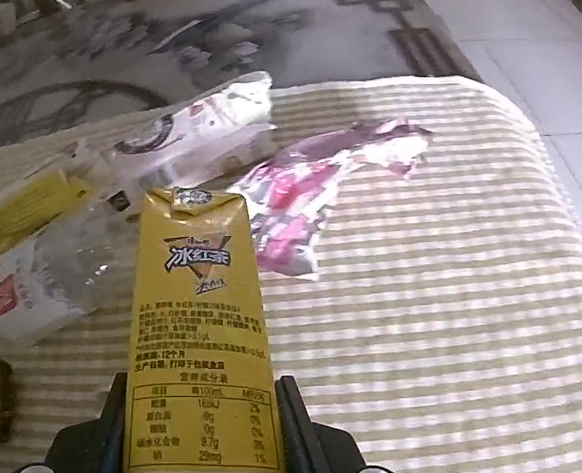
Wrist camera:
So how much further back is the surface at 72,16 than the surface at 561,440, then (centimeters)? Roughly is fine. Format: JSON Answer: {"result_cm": 39}
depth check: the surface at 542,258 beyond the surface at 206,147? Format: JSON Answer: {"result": false}
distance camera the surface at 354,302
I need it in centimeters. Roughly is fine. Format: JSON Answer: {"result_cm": 26}
